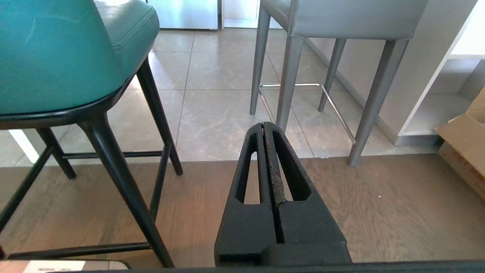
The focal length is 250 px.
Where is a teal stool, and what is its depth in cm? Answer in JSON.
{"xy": [76, 44], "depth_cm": 27.9}
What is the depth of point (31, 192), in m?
0.858
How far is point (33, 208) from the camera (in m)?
0.811
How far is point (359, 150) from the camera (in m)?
0.980
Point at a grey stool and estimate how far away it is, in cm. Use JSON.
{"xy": [342, 20], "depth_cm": 65.1}
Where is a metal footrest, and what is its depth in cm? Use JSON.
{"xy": [341, 118], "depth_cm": 106.0}
